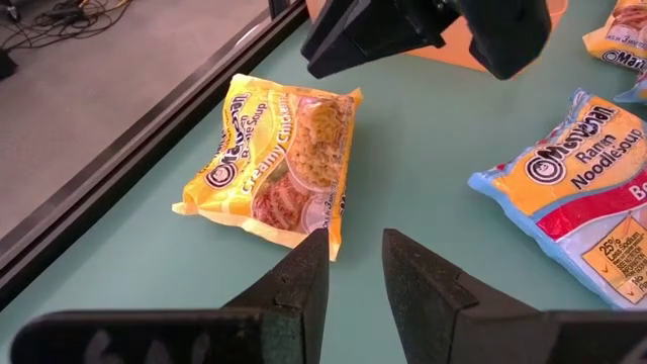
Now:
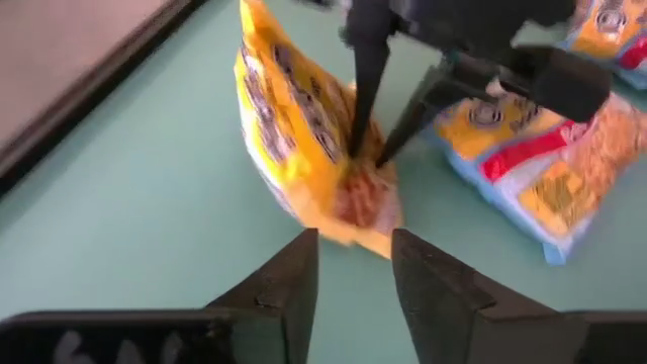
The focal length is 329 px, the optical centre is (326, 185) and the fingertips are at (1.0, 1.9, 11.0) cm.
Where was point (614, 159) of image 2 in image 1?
out of view
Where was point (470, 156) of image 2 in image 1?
[529, 209]
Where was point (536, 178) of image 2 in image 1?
[604, 237]
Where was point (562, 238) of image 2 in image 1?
[634, 302]
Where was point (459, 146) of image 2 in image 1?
[516, 198]
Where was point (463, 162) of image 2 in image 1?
[520, 214]
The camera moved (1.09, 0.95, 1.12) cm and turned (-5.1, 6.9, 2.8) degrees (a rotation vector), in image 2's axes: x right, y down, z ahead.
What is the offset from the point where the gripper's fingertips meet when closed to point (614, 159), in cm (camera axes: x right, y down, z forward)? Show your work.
In image 1: out of view, so can't triangulate
Depth by eye ~ 21.0 cm
Right of the camera ~ 18.6 cm
Down from the camera ~ -1.7 cm
From the fingertips = (right, down, depth) - fingertips = (18.6, -1.7, 21.0) - (1.0, 1.9, 11.0) = (17.6, -3.6, 10.0) cm
Between the fingers? no
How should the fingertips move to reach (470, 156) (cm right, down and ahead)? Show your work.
In image 1: (529, 209)
Lens distortion: small
With the camera's turn undone = (529, 209) rotated by (5.1, -6.9, -2.8) degrees = (478, 171)
Disparity in y = 171 - 156 = 15 px
Pixels from centre = 171 - 185 = -14 px
Depth = (focal length * move down - pixels from centre * move ahead) / disparity = (329 * 0.95 - (-14) * 1.12) / 15 = (312.55 - (-15.68)) / 15 = 328.23 / 15 = 21.9 cm
Right of the camera = (x - centre x) * depth / focal length = (470 - 326) * 21.9 / 329 = 9.6 cm
Down from the camera = (y - centre y) * depth / focal length = (156 - 185) * 21.9 / 329 = -1.9 cm
From the fingertips = (right, down, depth) - fingertips = (9.6, -1.9, 21.9) - (1.0, 1.9, 11.0) = (8.6, -3.8, 10.9) cm
Between the fingers? no
